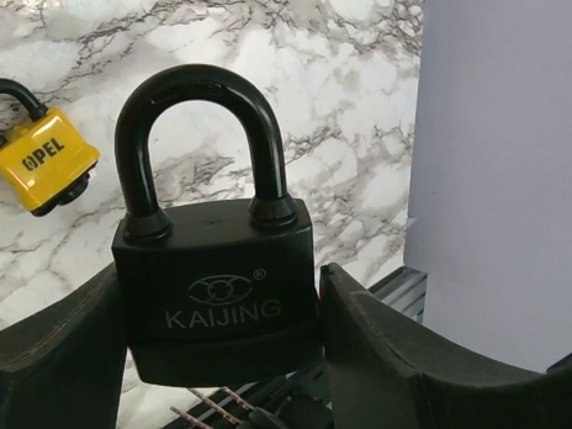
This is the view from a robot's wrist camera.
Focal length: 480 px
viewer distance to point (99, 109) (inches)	11
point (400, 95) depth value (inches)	22
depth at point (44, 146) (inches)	9
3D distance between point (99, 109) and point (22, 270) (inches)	4
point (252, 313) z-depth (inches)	5
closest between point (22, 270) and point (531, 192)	point (22, 270)
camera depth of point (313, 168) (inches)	18
